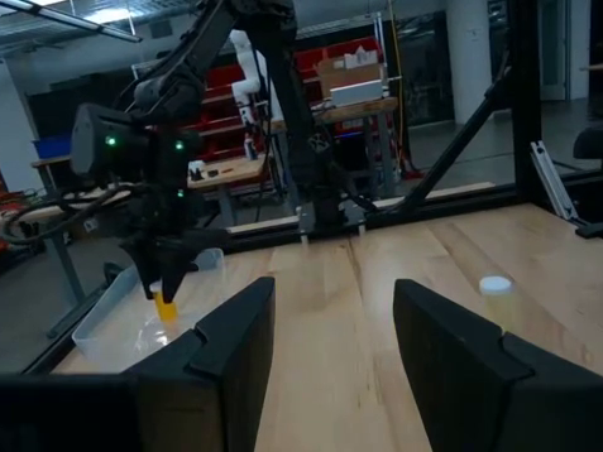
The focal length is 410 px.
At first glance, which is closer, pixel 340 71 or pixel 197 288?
pixel 197 288

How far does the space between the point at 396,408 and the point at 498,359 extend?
0.305 meters

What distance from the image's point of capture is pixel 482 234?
2.081 feet

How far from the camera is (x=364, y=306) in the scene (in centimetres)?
50.2

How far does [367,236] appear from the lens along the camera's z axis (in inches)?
28.27

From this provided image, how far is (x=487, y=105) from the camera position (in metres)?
0.671

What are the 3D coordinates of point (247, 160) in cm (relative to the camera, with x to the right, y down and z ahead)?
(-33.4, -40.0, 252.7)

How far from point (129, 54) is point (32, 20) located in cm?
107.2

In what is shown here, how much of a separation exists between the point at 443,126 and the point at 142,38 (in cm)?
373.2

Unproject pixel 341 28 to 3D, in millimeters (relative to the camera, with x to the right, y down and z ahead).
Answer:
(379, -1851, 3826)

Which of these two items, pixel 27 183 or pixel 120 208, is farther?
pixel 27 183

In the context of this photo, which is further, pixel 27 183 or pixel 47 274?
pixel 27 183

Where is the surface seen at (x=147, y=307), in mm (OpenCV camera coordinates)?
(-227, 120, 603)

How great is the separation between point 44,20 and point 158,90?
5.417 metres

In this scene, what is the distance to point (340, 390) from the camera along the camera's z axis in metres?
0.369

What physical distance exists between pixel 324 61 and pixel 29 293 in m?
3.024

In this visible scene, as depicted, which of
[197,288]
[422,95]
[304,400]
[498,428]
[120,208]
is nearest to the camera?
[498,428]

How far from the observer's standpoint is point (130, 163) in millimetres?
454

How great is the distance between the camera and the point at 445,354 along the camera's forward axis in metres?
0.076

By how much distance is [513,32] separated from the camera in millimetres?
614

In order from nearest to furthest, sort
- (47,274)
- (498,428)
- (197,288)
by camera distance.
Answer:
(498,428) < (197,288) < (47,274)

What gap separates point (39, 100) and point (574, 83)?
6161 mm

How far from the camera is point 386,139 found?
2436 mm
